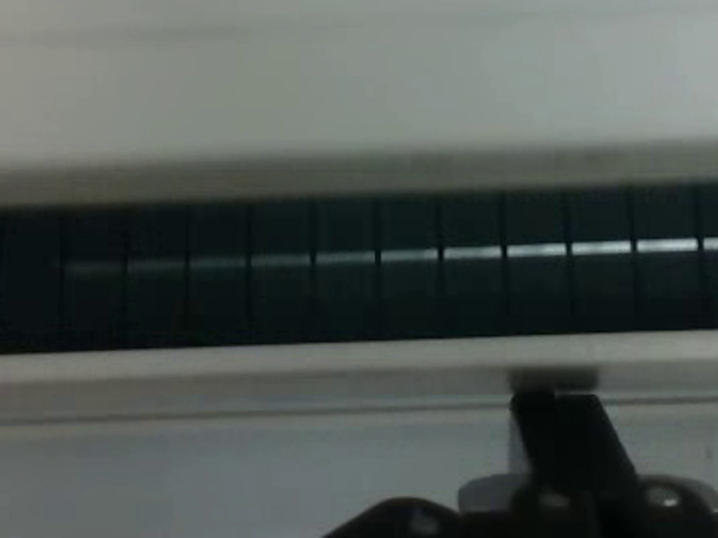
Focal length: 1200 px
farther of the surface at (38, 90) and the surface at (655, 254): surface at (655, 254)
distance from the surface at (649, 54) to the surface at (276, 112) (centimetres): 5.5
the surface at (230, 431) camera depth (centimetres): 46.7
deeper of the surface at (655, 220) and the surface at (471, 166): surface at (655, 220)
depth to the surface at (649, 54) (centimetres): 17.4
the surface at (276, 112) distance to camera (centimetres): 17.5
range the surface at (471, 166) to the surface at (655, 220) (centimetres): 29.4
